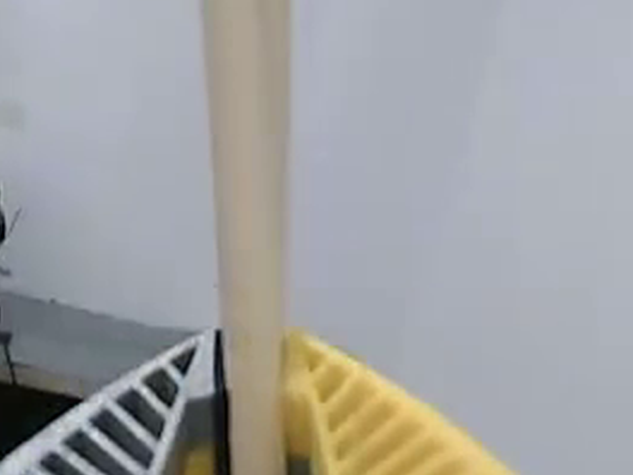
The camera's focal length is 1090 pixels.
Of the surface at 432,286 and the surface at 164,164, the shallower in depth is the surface at 432,286.
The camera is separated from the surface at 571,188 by 1.28 meters.
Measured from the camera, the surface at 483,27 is 1.53 meters away.
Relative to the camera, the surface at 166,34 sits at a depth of 1.85 meters.
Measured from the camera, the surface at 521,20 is 1.45 meters away.
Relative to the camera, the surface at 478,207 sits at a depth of 1.44 meters.
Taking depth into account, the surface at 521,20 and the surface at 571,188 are 0.29 meters apart.
